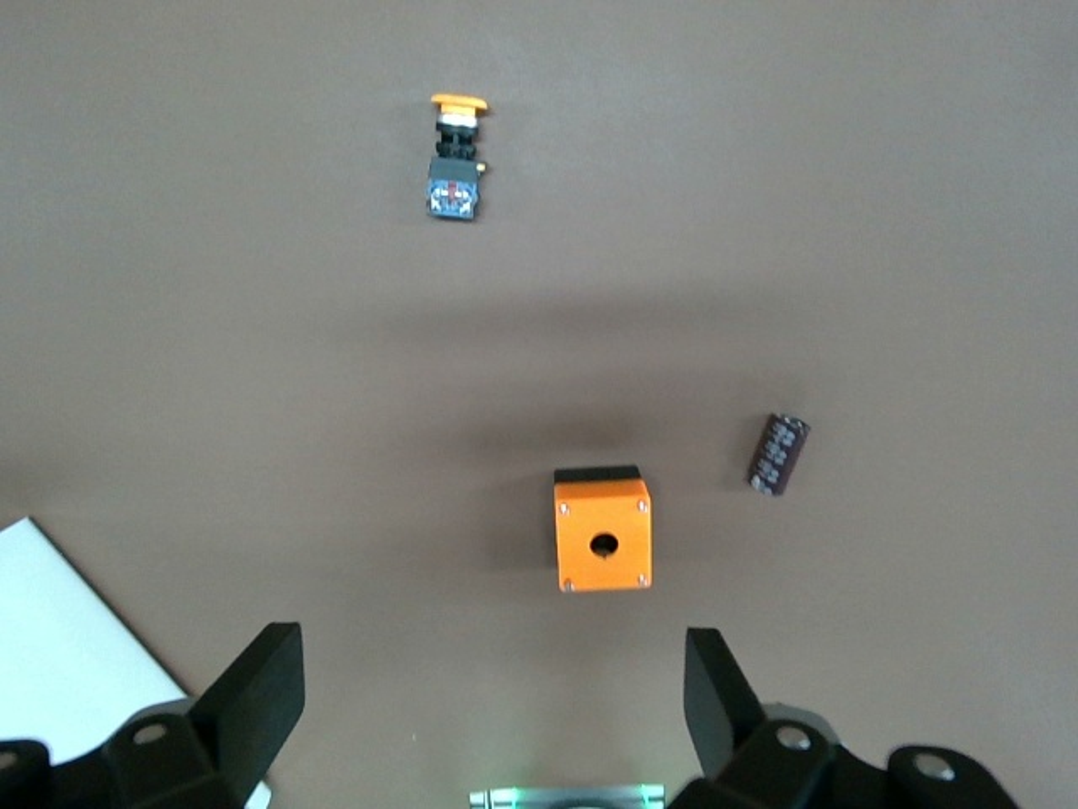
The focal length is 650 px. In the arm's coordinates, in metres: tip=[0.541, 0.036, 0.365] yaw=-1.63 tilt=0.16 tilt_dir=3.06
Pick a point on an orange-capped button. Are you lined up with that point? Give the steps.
Orange-capped button: at (457, 159)
Where the gripper would land: (526, 356)
Error right in the picture ≈ -0.045 m
Error up in the picture ≈ 0.147 m
Picture right, in the arm's axes = (cos(yaw), sin(yaw)) = (cos(-1.63), sin(-1.63)) = (-0.059, -0.998)
Picture up, in the arm's axes = (-sin(yaw), cos(yaw)) = (0.998, -0.059)
Move = error right × picture right + error up × picture up = -0.045 × (-0.059, -0.998) + 0.147 × (0.998, -0.059) = (0.149, 0.036) m
New position = tip + move = (0.541, 0.036) + (0.149, 0.036) = (0.690, 0.072) m
Length of the move = √(0.149² + 0.036²) = 0.153 m
Lined up (within 0.02 m)? 0.153 ≥ 0.02, so no
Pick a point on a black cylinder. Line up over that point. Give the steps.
Black cylinder: at (779, 455)
Where the gripper would land: (526, 356)
Error right in the picture ≈ 0.201 m
Error up in the picture ≈ -0.078 m
Picture right, in the arm's axes = (cos(yaw), sin(yaw)) = (cos(-1.63), sin(-1.63)) = (-0.059, -0.998)
Picture up, in the arm's axes = (-sin(yaw), cos(yaw)) = (0.998, -0.059)
Move = error right × picture right + error up × picture up = 0.201 × (-0.059, -0.998) + (-0.078) × (0.998, -0.059) = (-0.090, -0.196) m
New position = tip + move = (0.541, 0.036) + (-0.090, -0.196) = (0.451, -0.160) m
Length of the move = √((-0.090)² + (-0.196)²) = 0.216 m
Lined up before moving (within 0.02 m)? 0.216 ≥ 0.02, so no
